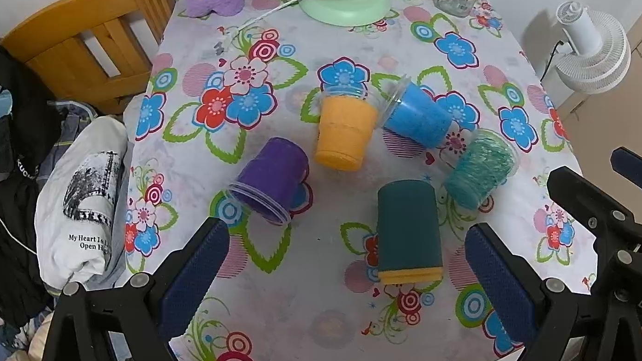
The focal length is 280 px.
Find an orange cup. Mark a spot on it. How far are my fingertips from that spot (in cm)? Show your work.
Where the fingertips would meet: pixel (344, 212), depth ≈ 13.1 cm
Orange cup: pixel (348, 118), depth ≈ 30.8 cm
Ahead = object depth - fingertip depth = 30.8 - 13.1 = 17.7 cm
Right of the fingertips ≈ 0.4 cm
Down from the fingertips ≈ -5.7 cm
Distance = √(ahead² + right² + down²) = √(17.7² + 0.4² + (-5.7)²) = 18.6 cm
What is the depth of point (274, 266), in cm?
28.6
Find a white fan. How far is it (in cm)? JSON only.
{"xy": [582, 70], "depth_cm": 58.8}
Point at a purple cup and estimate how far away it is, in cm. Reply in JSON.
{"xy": [269, 180], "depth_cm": 26.8}
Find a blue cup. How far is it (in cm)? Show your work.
Position in the image: (412, 115)
Opposite edges: (407, 137), (428, 95)
Size in the image = √((428 - 407)² + (137 - 95)²) = 47 px
True size ≈ 5.8 cm
Distance = focal length · true size / size in the image = 280 · 5.8 / 47 = 34.6 cm
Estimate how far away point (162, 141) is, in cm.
34.1
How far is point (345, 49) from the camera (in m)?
0.440
